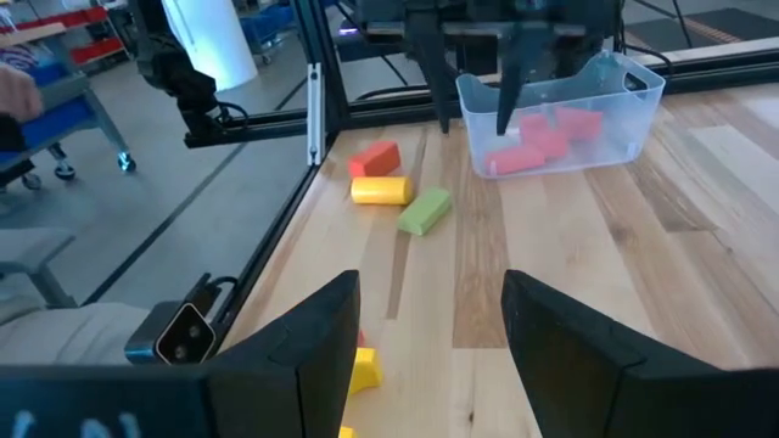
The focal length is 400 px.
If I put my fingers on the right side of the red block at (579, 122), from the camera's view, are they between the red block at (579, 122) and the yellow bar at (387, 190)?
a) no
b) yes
a
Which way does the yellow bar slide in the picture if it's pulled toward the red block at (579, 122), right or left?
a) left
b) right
b
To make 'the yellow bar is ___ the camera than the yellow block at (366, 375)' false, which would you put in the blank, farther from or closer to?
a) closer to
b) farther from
a
